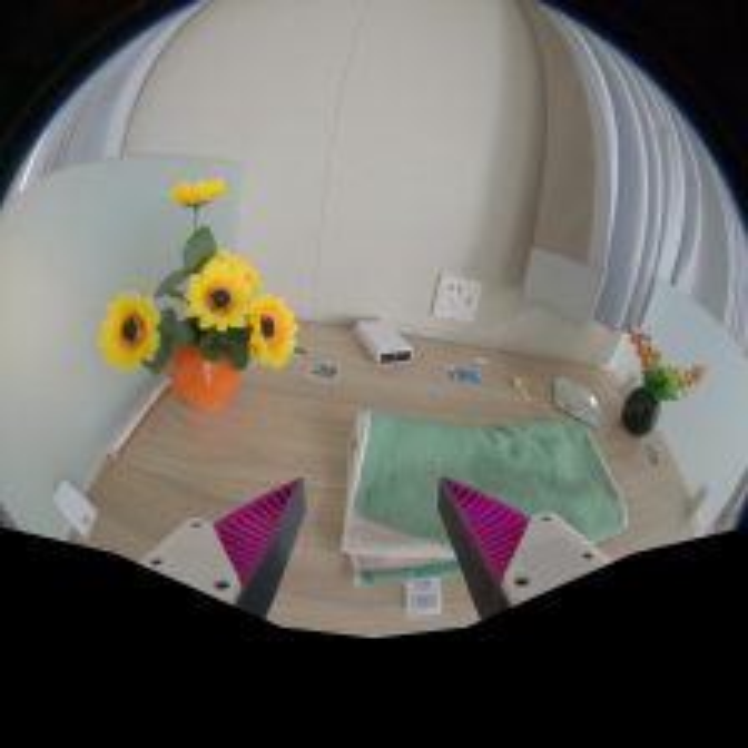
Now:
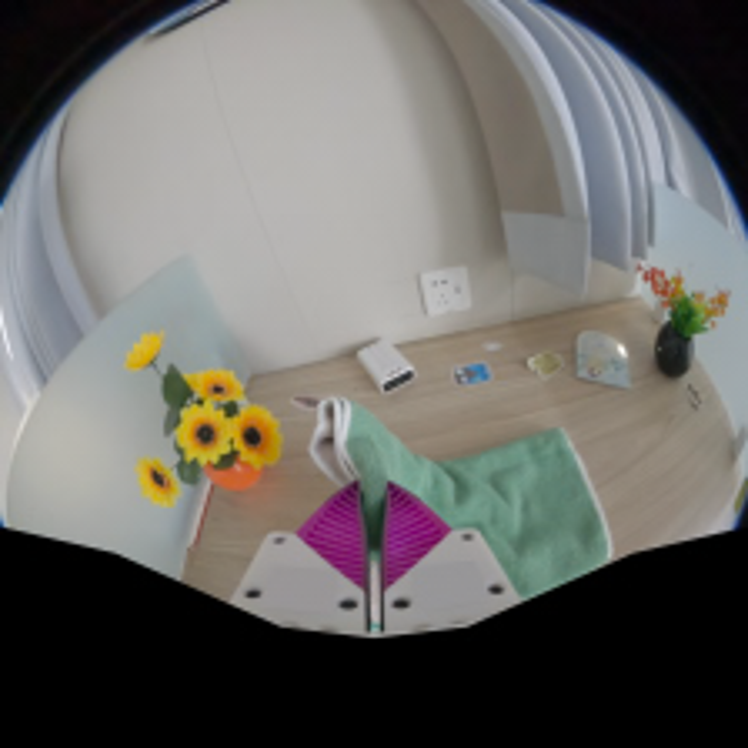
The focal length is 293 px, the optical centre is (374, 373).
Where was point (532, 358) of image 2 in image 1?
[518, 380]
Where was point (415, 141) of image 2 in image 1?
[487, 166]
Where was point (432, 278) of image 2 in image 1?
[450, 282]
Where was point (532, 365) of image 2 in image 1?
[518, 385]
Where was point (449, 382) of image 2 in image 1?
[441, 374]
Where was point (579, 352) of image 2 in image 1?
[557, 389]
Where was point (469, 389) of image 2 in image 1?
[460, 385]
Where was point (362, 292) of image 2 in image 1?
[385, 269]
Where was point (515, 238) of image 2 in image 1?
[537, 272]
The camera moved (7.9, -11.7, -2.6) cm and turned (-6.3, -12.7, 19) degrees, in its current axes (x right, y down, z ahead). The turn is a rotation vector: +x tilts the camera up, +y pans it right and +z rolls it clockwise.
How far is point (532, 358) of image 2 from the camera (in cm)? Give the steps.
In image 1: (518, 380)
Lens distortion: too large to triangulate
Depth by eye ≈ 45.4 cm
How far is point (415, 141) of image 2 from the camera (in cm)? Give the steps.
In image 1: (487, 166)
Lens distortion: too large to triangulate
Depth by eye ≈ 33.5 cm
